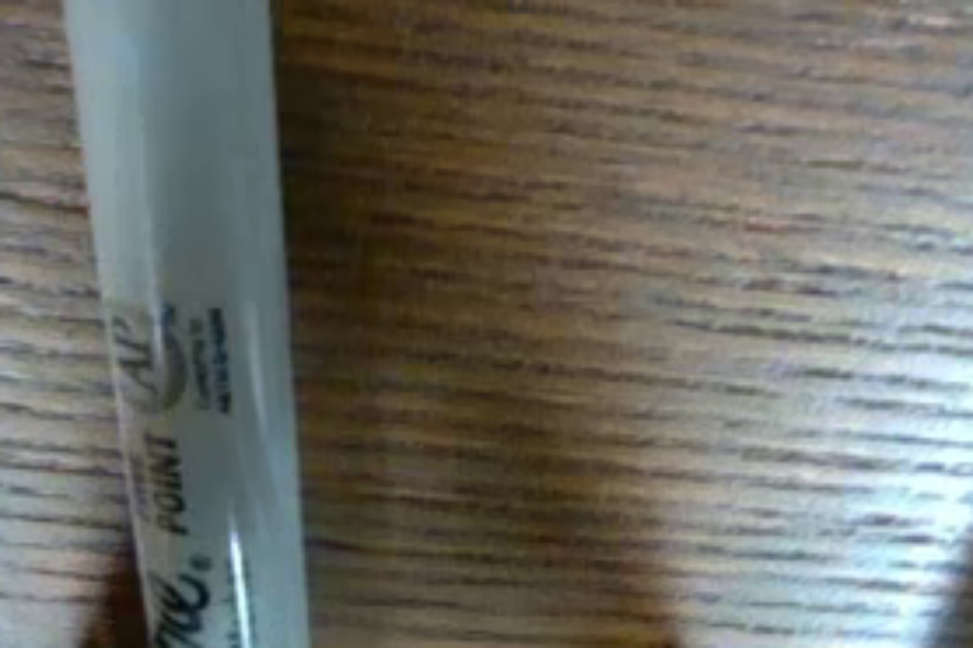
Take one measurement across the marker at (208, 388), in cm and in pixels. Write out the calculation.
Real span: about 1.1 cm
Edges: (117, 396), (291, 381)
Span in pixels = sqrt((291 - 117)^2 + (396 - 381)^2) = 175 px
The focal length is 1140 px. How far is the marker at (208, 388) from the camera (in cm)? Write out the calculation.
Depth = focal length * real span / span in pixels = 1140 * 1.1 / 175 = 7.2 cm
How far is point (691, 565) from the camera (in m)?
0.088
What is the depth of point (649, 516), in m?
0.085
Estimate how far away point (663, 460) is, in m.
0.083
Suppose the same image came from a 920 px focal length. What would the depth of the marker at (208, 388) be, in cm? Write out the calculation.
Depth = focal length * real span / span in pixels = 920 * 1.1 / 175 = 5.8 cm
